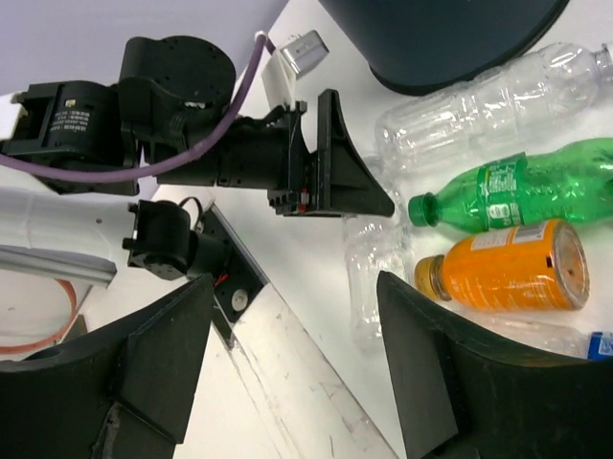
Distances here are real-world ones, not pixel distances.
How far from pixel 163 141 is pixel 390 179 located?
24.5 centimetres

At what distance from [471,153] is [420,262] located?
4.87 inches

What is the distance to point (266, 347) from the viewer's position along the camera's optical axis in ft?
1.52

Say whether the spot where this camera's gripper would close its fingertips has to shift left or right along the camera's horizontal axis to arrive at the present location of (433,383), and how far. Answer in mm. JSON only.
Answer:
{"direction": "right", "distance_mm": 32}

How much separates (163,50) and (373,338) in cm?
30.5

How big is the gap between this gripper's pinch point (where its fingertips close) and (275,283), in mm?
342

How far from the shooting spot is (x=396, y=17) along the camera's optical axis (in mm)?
328

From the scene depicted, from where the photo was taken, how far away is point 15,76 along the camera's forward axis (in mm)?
548

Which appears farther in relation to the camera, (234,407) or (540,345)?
(234,407)

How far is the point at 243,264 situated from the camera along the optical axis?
526mm

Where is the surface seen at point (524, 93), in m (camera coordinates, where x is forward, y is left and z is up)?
(0.299, -0.172, 0.111)

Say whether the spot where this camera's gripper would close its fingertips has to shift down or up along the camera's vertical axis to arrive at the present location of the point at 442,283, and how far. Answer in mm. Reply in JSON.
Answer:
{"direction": "down", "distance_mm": 22}

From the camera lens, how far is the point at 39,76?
561 mm

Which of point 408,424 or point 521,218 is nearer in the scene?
point 408,424

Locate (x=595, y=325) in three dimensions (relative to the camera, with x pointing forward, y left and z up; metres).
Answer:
(0.269, -0.206, -0.067)

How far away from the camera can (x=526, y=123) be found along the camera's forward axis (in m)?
0.31

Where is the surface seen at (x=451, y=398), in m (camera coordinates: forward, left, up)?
(0.072, -0.027, -0.032)

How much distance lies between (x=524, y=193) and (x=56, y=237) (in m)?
0.45

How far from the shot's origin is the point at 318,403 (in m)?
0.39

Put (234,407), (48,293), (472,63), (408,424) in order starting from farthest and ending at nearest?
(48,293) > (234,407) > (472,63) > (408,424)

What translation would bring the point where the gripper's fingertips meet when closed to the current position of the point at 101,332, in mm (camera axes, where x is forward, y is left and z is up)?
(-58, 45, -5)

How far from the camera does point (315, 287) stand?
44.2cm

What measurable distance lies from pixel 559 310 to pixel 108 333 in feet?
0.86

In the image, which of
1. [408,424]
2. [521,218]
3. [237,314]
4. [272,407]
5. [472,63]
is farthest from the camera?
[237,314]

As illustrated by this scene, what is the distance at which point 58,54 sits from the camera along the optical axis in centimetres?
55.9

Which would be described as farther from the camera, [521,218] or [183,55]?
[521,218]

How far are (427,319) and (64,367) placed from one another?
0.252 feet
